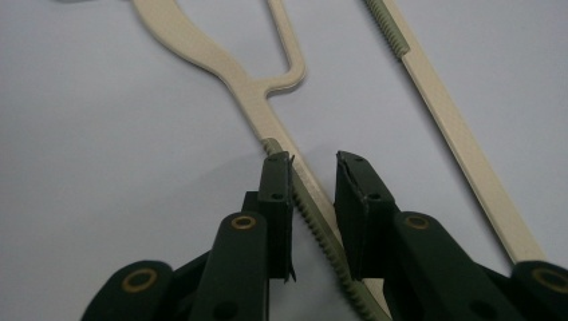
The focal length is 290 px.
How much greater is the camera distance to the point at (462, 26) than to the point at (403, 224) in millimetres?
Along the optical axis, the point at (462, 26) lies beyond the point at (403, 224) by 86 millimetres.

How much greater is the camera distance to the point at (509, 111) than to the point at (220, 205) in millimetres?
Along the optical axis, the point at (509, 111) lies beyond the point at (220, 205) by 38 millimetres.

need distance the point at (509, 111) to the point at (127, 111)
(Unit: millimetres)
The distance of the point at (509, 111) from the point at (127, 111) is about 160 millimetres.

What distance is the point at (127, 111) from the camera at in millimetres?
The depth of the point at (127, 111) is 103 millimetres.

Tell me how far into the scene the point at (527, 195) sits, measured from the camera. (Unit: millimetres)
The range from the camera to the point at (527, 195) is 108 millimetres.

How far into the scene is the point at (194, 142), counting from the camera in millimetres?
The distance from the camera to the point at (194, 142) comes out to 100 millimetres.

